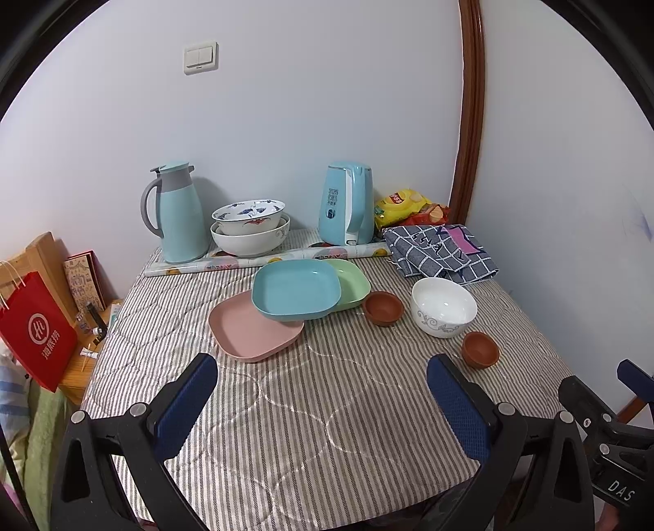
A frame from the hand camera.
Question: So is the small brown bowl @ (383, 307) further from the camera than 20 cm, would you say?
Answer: Yes

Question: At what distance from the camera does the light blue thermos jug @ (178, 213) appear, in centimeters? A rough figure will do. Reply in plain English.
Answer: The light blue thermos jug @ (178, 213) has a depth from the camera of 49 cm.

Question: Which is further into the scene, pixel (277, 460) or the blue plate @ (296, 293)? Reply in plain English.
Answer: Between the blue plate @ (296, 293) and pixel (277, 460), the one that lies farther from the camera is the blue plate @ (296, 293).

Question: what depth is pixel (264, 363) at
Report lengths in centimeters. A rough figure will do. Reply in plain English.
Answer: From where the picture was taken, pixel (264, 363) is about 35 cm away.

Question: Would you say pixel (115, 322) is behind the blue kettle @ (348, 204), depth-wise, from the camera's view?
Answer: No

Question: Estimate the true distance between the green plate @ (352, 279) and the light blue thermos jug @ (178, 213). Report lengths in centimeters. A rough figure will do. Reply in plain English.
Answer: The distance from the green plate @ (352, 279) to the light blue thermos jug @ (178, 213) is 42 cm.

